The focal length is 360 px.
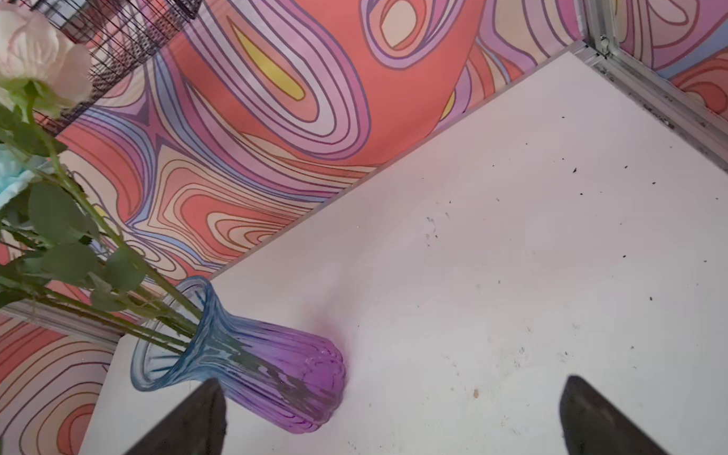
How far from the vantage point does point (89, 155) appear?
2.050 ft

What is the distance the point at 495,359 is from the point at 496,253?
11.6 centimetres

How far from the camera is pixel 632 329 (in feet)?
1.054

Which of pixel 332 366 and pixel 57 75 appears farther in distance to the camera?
pixel 332 366

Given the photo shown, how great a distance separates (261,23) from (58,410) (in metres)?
0.858

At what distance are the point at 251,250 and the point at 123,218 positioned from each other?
242 mm

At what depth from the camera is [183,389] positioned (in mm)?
666

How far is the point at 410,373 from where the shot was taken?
16.95 inches

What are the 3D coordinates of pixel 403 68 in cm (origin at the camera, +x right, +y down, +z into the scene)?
(6.6, -24.6, 55.9)

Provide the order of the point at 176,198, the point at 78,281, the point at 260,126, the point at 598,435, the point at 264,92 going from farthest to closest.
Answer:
1. the point at 176,198
2. the point at 260,126
3. the point at 264,92
4. the point at 78,281
5. the point at 598,435

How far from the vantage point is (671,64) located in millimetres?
429

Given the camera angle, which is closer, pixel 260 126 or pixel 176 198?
pixel 260 126

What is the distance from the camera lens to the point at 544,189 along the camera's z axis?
43.6 cm

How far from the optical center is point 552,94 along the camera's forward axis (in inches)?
19.65

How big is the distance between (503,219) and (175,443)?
43.4cm

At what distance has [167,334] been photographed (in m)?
0.375

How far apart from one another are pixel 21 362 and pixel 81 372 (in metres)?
0.111

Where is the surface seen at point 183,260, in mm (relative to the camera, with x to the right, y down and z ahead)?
(-393, 64, 816)

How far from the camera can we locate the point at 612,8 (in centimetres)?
48.2

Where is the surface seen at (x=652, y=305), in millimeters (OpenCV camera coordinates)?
(269, 67, 319)

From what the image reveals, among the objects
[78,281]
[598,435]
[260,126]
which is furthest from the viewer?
[260,126]

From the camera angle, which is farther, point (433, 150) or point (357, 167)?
point (357, 167)

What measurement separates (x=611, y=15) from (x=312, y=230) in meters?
0.594
